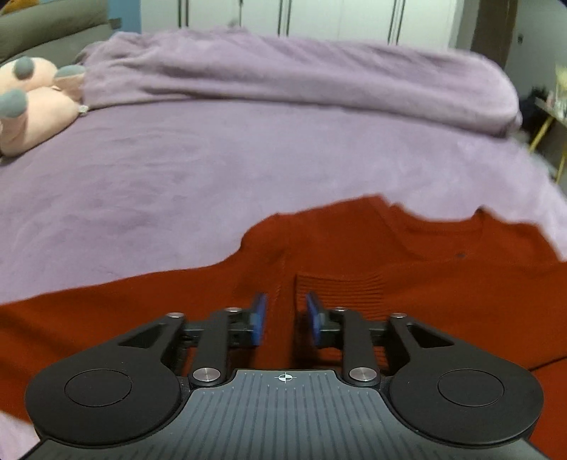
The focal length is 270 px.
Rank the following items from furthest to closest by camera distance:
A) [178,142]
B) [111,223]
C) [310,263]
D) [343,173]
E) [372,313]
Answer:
[178,142] > [343,173] > [111,223] > [310,263] > [372,313]

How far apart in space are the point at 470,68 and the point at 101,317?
1.04m

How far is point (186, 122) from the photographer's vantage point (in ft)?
1.47

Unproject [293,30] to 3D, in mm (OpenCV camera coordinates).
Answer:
(70, -1503, 1533)

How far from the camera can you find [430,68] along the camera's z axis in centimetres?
61.0

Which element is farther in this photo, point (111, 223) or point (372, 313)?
point (111, 223)

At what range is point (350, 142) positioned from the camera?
1.372 feet

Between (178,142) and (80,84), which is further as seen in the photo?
(80,84)

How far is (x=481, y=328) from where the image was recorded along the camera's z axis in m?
0.17

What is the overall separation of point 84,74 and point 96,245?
2.018 feet

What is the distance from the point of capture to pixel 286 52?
0.63 m

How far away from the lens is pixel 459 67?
583 mm

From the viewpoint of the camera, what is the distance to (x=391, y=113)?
20.91 inches

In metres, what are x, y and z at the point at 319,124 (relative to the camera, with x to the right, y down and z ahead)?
(0.066, -0.205, 0.461)

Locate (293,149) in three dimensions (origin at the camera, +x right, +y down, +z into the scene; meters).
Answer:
(0.015, -0.129, 0.386)

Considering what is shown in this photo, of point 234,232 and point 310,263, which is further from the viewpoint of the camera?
point 234,232

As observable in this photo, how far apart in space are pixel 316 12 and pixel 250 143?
5.905 feet

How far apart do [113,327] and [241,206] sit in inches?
7.13

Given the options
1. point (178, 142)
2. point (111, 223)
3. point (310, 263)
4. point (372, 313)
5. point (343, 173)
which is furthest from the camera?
point (178, 142)

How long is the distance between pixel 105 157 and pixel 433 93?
730mm

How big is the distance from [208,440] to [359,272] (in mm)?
191

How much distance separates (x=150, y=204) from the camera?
0.28 metres

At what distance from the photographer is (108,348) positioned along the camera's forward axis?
0.06 meters
